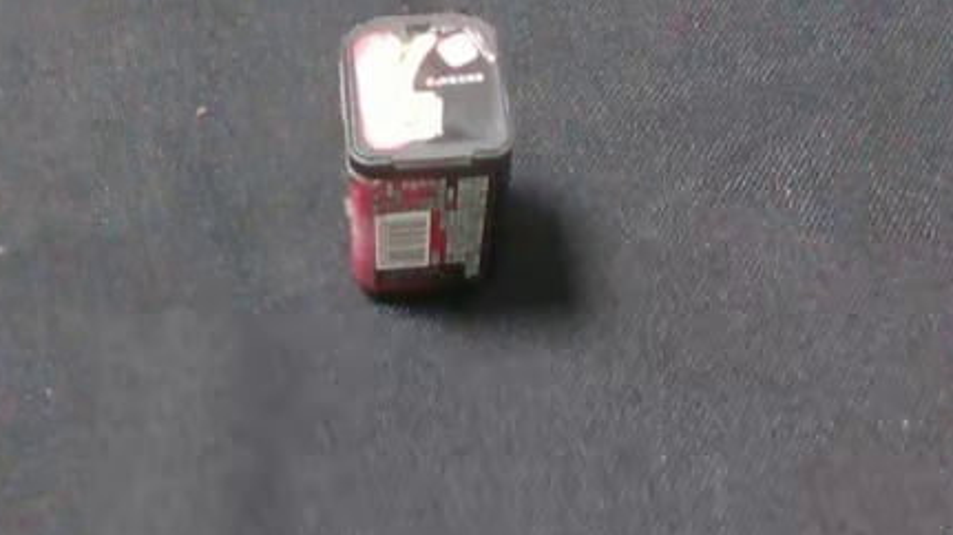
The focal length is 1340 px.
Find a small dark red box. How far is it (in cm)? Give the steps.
Position in the image: (423, 158)
Opposite edges: (345, 160), (512, 150)
Size in pixels = sqrt((512 - 345)**2 + (160 - 150)**2) = 167 px
Actual size ~ 4.2 cm
Distance from the camera = focal length * actual size / size in pixels = 1340 * 4.2 / 167 = 33.7 cm
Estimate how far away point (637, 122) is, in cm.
43.1
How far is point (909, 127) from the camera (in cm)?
43.0
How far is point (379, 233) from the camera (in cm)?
36.3
